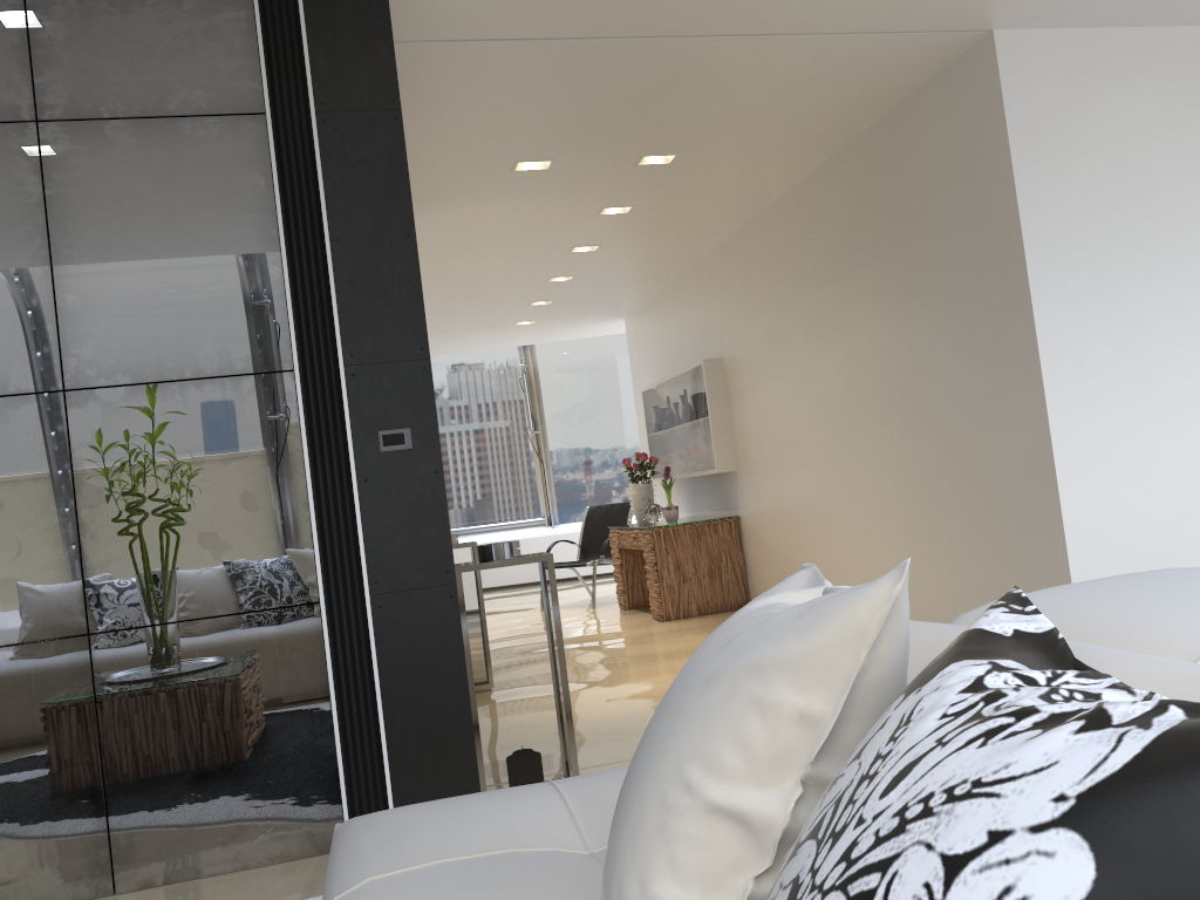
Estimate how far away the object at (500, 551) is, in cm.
372.9
